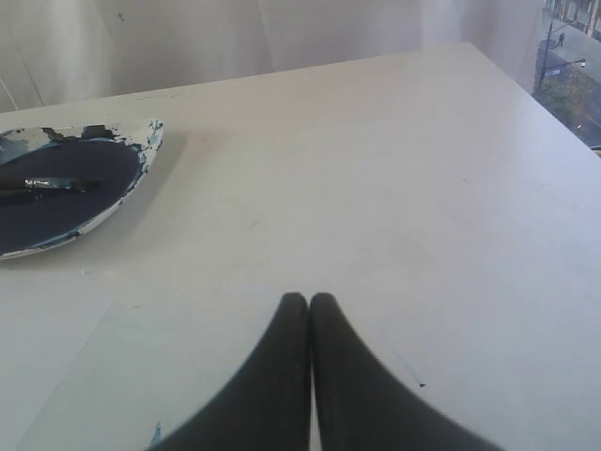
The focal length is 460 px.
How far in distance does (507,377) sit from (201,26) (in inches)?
26.27

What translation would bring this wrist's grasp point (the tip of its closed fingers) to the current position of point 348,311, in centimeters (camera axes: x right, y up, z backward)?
(3.2, -3.9, -19.7)

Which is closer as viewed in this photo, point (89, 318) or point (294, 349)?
point (294, 349)

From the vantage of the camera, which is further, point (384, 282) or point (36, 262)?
point (36, 262)

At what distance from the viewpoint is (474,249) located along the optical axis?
34.9 centimetres

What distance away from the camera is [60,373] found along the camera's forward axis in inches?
12.09

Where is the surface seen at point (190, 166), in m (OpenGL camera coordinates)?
(-0.120, 0.042, -0.510)

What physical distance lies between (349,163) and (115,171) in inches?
9.95

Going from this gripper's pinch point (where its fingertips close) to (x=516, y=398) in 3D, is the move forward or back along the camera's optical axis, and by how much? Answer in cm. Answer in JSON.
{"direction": "forward", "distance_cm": 13.3}

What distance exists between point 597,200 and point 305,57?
1.686 feet

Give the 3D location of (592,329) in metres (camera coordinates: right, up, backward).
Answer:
(0.176, -0.075, -0.282)

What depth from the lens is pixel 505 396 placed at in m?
0.26

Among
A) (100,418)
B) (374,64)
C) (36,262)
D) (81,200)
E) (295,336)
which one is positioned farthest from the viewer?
(374,64)

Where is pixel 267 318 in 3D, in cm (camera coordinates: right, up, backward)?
(-2.2, -7.8, -32.1)

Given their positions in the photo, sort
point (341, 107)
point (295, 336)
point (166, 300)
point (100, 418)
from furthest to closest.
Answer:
point (341, 107) > point (166, 300) > point (100, 418) > point (295, 336)

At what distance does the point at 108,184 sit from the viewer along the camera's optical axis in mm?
482

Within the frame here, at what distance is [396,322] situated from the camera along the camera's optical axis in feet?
1.00

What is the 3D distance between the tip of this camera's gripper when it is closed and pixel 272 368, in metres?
0.04

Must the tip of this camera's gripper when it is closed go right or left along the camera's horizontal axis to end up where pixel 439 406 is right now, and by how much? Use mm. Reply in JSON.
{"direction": "right", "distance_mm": 75}

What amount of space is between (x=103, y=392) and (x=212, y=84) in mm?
520

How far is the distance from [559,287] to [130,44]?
0.70 metres

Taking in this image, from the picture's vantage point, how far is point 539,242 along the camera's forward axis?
345mm

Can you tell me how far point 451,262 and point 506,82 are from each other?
33.6 cm

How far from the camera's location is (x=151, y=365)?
11.91 inches

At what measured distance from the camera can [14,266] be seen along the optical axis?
1.331 ft

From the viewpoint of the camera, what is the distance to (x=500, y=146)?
0.46 meters

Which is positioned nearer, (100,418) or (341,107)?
(100,418)
